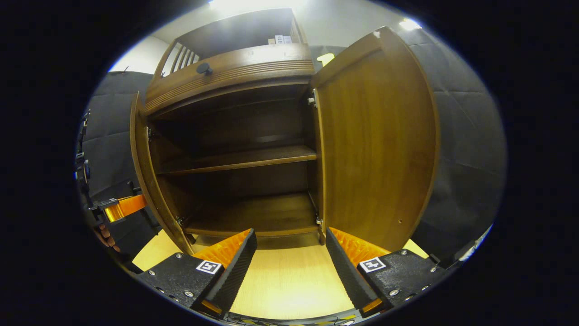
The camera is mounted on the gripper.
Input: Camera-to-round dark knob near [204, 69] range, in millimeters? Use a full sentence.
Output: From the lens, the round dark knob near [204, 69] is about 236 millimetres away.
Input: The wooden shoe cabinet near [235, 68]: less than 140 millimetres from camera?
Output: no
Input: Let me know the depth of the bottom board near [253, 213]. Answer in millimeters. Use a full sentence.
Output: The camera is separated from the bottom board near [253, 213] by 555 millimetres.
